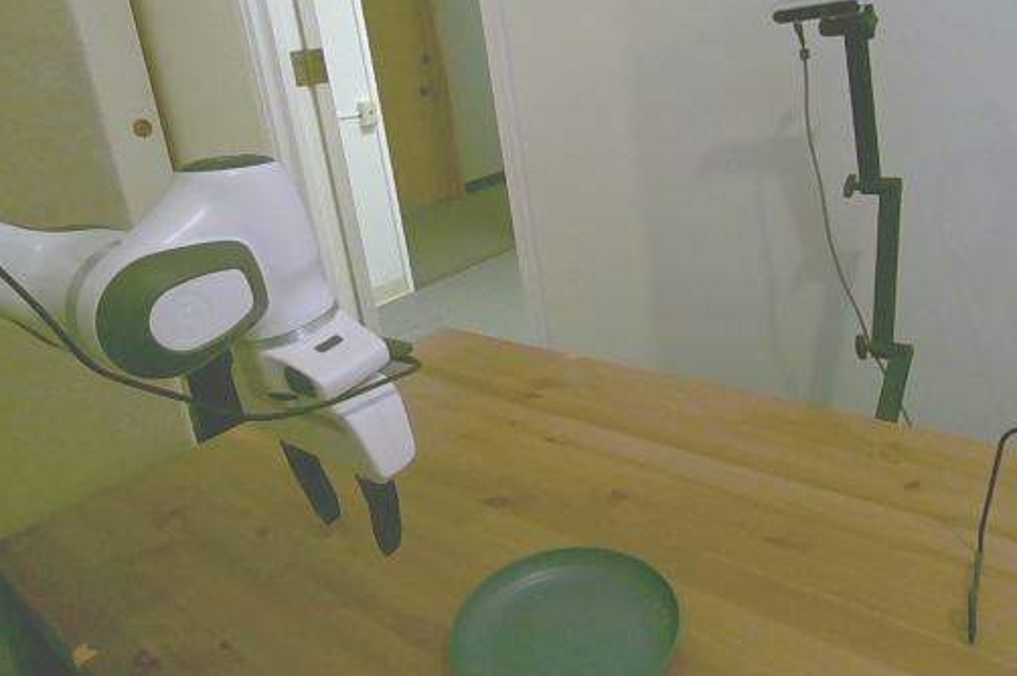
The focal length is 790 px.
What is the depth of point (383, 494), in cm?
65.0
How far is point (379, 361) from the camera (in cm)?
60.0
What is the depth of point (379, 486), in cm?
64.3
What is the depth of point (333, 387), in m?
0.57
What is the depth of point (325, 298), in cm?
61.5
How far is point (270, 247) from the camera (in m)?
0.57
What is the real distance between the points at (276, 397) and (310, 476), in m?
0.12
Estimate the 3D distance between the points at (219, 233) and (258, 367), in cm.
11.5
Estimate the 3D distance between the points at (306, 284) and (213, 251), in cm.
8.4
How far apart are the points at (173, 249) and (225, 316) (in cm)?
5.5
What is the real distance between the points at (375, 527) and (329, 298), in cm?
19.8
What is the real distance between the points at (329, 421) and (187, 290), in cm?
16.6
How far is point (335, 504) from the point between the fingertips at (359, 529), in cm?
4.1
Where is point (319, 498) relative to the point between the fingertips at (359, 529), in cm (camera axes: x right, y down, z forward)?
-4.0, -2.3, 1.2
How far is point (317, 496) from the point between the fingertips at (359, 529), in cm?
5.0
